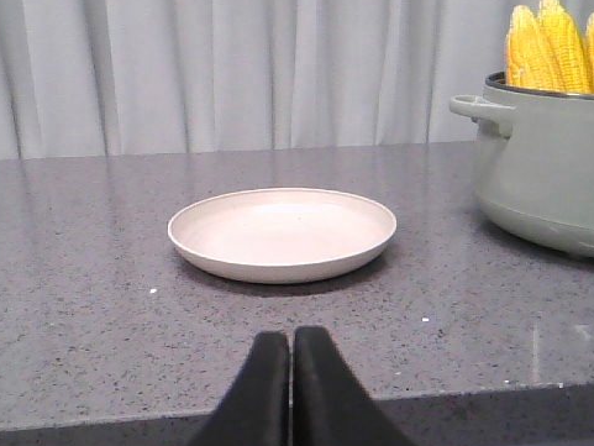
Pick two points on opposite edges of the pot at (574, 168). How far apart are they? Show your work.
Real span: about 12.1 cm
Opposite edges: (565, 250), (584, 94)
Span in pixels = sqrt((584 - 565)^2 + (250 - 94)^2) = 157 px
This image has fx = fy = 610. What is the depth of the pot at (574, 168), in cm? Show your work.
Distance = focal length * real span / span in pixels = 610 * 12.1 / 157 = 47.0 cm
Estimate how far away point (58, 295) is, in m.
0.47
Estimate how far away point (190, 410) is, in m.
0.33
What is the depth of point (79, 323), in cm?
42.7
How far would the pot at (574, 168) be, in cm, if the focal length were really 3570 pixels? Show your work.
Distance = focal length * real span / span in pixels = 3570 * 12.1 / 157 = 275.1 cm
